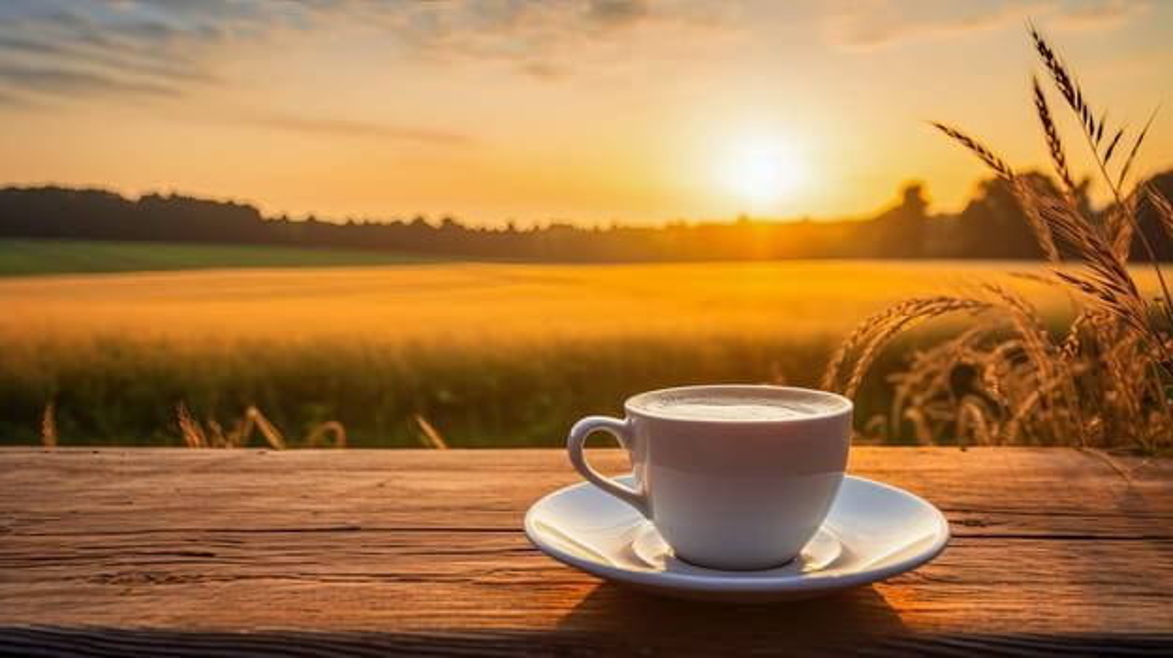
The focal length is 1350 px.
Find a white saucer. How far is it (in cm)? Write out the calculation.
Position in the image: (818, 570)
Opposite edges: (529, 536), (942, 544)
Apparent size = sqrt((942 - 529)^2 + (544 - 536)^2) = 413 px
Real size ≈ 15.6 cm
Distance from the camera = focal length * real size / apparent size = 1350 * 15.6 / 413 = 51.0 cm
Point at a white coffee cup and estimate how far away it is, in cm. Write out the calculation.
Position in the image: (730, 469)
Opposite edges: (572, 461), (843, 472)
Apparent size = sqrt((843 - 572)^2 + (472 - 461)^2) = 271 px
Real size ≈ 9.8 cm
Distance from the camera = focal length * real size / apparent size = 1350 * 9.8 / 271 = 48.8 cm
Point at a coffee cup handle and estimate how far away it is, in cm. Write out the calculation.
Position in the image: (594, 474)
Opposite edges: (581, 420), (645, 516)
Apparent size = sqrt((645 - 581)^2 + (516 - 420)^2) = 115 px
Real size ≈ 4.3 cm
Distance from the camera = focal length * real size / apparent size = 1350 * 4.3 / 115 = 50.5 cm
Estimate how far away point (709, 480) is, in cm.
48.0
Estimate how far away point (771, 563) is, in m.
0.495
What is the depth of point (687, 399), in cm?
53.1
